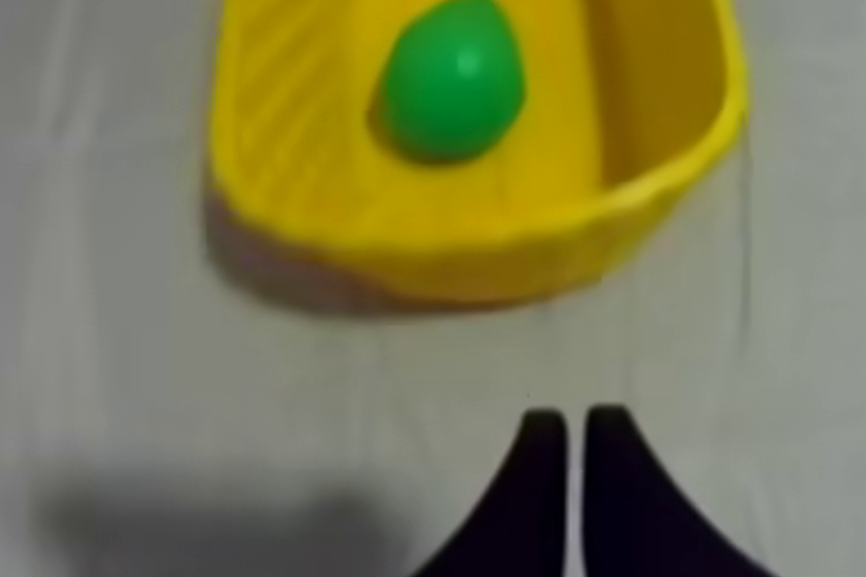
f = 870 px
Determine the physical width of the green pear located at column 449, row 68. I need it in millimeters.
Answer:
about 64 millimeters
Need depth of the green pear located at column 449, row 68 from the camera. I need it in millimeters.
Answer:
about 362 millimeters
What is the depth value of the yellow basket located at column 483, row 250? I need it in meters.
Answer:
about 0.28 meters
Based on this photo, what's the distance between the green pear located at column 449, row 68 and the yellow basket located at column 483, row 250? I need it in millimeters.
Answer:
about 118 millimeters
